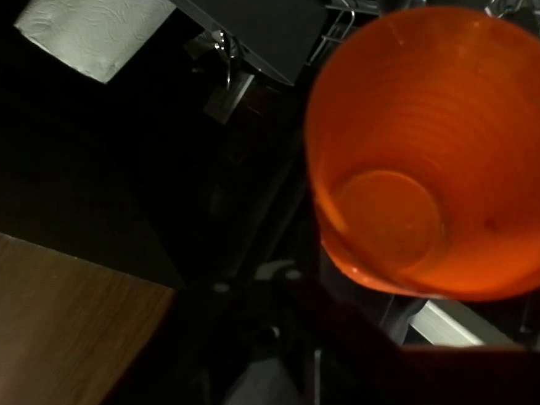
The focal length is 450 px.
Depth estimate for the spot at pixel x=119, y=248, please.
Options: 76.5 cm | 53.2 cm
76.5 cm
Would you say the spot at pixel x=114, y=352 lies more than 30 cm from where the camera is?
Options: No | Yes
Yes
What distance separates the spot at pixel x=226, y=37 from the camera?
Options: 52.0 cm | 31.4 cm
52.0 cm
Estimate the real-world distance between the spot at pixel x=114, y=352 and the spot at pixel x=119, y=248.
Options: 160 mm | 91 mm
160 mm
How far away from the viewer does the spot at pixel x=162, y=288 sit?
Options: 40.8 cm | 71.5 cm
71.5 cm
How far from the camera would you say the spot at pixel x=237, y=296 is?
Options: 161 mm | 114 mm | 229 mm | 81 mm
114 mm
